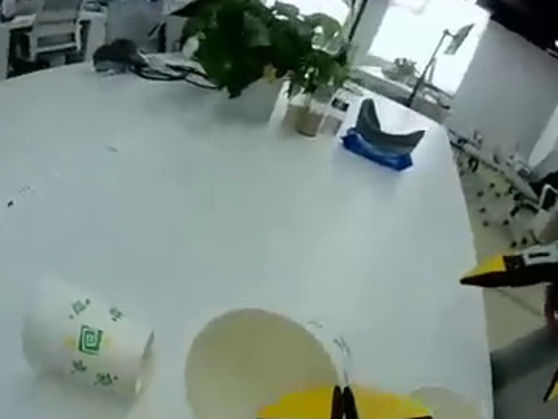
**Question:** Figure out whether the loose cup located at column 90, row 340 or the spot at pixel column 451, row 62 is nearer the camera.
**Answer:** The loose cup located at column 90, row 340 is closer to the camera.

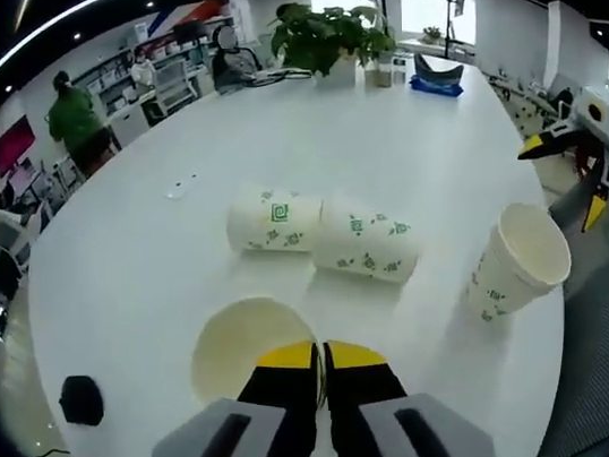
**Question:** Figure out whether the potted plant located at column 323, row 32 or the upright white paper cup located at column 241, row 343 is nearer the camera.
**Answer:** The upright white paper cup is closer to the camera.

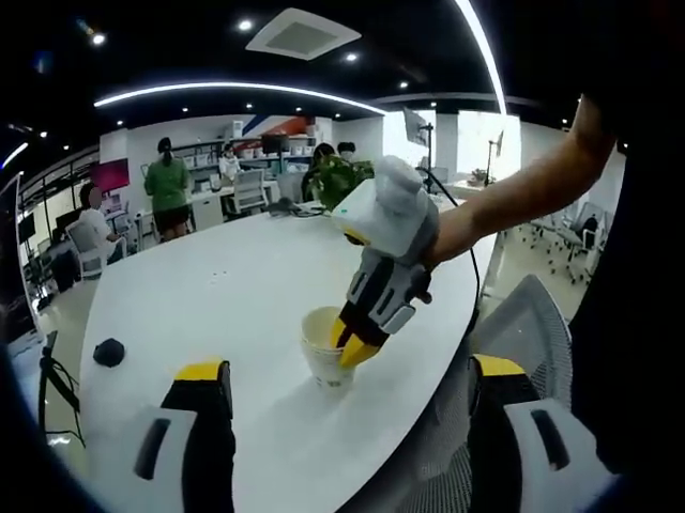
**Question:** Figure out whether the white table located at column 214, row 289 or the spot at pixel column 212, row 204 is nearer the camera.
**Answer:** The white table located at column 214, row 289 is closer to the camera.

